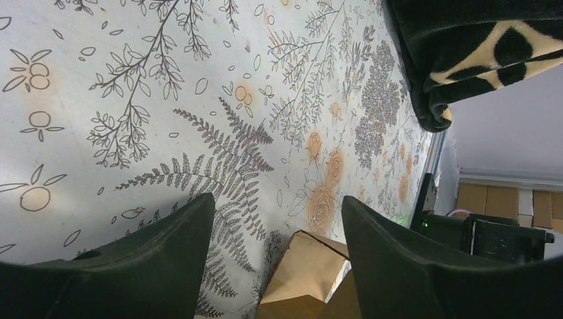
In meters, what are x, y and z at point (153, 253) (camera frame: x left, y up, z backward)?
(0.036, -0.025, -0.079)

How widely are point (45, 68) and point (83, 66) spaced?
0.012 m

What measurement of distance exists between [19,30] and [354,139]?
0.810ft

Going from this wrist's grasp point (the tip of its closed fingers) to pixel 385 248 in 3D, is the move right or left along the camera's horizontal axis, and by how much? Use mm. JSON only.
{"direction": "right", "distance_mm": 34}

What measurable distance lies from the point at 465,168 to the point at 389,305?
2.684 ft

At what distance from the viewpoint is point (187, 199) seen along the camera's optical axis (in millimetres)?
144

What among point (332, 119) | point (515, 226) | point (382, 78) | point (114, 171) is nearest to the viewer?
point (114, 171)

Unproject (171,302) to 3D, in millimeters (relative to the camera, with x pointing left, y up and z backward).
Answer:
(36, -45, -91)

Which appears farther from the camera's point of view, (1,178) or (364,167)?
(364,167)

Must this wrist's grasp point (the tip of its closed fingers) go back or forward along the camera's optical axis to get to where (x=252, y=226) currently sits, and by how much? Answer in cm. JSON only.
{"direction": "forward", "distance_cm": 3.2}

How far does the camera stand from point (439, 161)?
55.8cm

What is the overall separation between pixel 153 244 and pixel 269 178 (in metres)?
0.114

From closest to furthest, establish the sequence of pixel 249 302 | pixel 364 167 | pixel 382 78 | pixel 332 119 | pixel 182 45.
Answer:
pixel 182 45
pixel 249 302
pixel 332 119
pixel 364 167
pixel 382 78

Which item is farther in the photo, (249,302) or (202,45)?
(249,302)

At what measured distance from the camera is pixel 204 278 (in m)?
0.155

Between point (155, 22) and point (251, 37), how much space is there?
0.060m

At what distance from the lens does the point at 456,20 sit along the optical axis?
0.292 meters

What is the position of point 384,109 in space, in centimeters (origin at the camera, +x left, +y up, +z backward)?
(-12.1, 6.3, -33.9)

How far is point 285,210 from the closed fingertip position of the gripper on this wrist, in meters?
0.059

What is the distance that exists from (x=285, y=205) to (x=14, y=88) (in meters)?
0.154

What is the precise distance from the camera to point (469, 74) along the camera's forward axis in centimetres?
34.0

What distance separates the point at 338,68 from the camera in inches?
9.91

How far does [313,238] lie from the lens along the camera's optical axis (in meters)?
0.218

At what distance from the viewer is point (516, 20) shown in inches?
11.09

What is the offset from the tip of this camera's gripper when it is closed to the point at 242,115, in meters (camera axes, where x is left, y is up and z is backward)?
(0.022, 0.046, -0.020)

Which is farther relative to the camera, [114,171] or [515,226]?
[515,226]

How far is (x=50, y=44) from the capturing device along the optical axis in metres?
0.099
